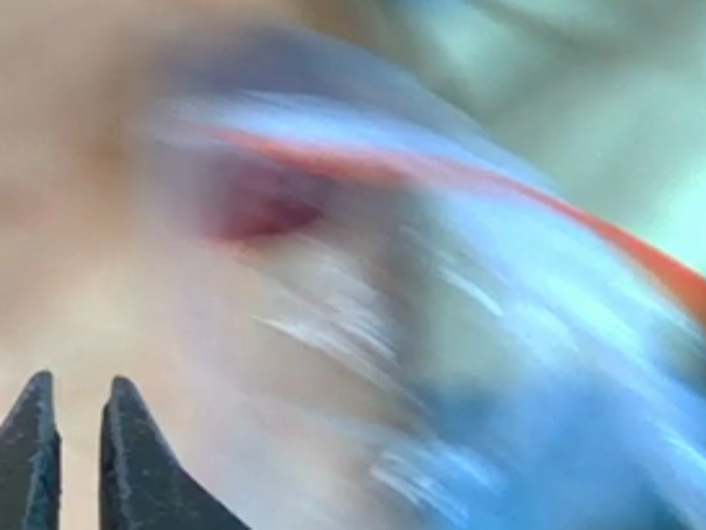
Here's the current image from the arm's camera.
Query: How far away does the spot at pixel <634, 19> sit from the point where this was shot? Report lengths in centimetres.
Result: 47.2 centimetres, roughly.
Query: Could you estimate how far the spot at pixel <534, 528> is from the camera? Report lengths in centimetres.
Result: 49.5 centimetres, roughly.
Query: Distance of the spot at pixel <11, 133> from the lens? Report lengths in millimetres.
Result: The camera is 410 millimetres from the spot at pixel <11, 133>.
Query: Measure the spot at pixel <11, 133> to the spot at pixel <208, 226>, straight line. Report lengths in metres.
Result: 0.097 metres
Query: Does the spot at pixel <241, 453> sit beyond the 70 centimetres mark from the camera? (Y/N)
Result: N
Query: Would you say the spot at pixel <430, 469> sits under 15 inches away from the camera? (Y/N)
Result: N
